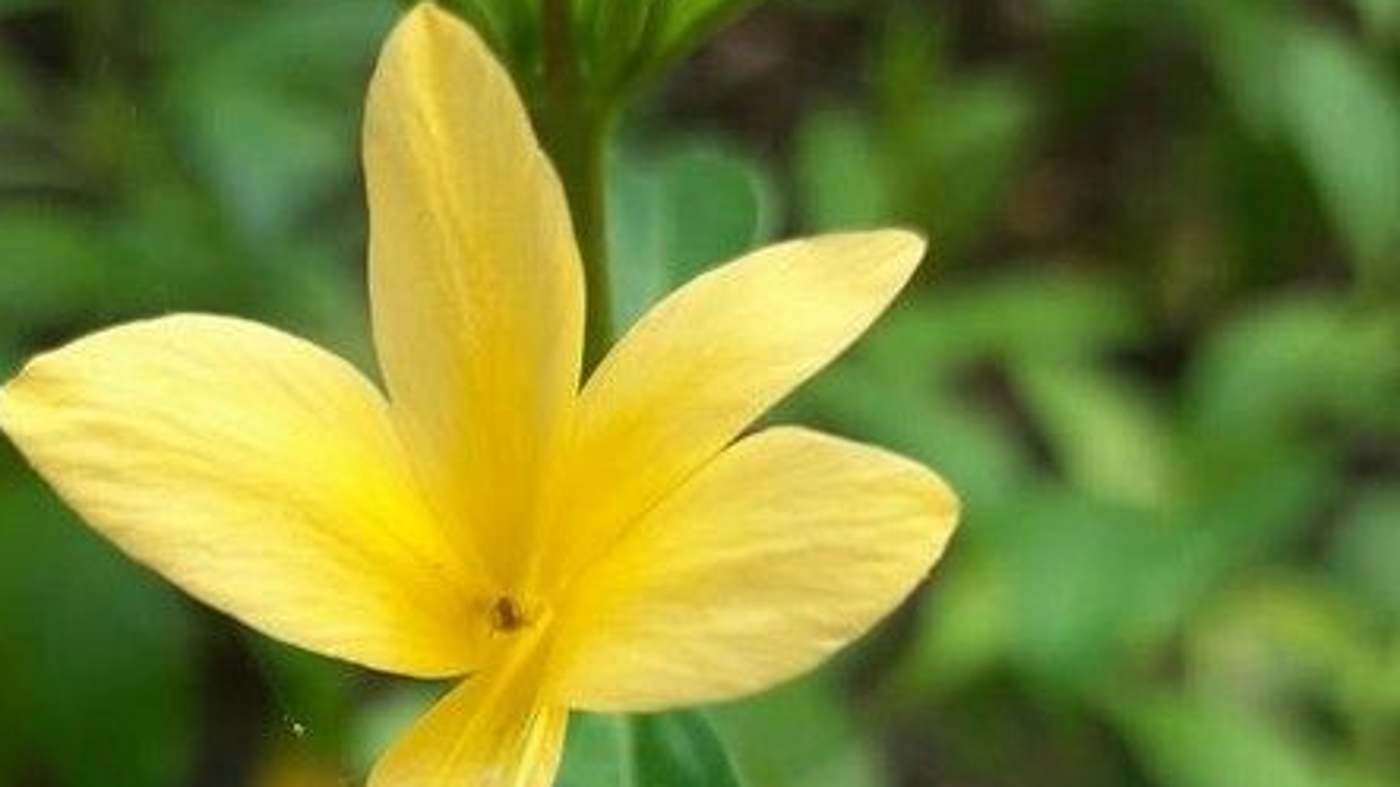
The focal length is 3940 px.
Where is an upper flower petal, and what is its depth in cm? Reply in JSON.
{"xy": [469, 279], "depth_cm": 15.7}
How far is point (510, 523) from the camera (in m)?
0.163
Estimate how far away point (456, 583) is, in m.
0.163
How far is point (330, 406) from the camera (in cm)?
15.8
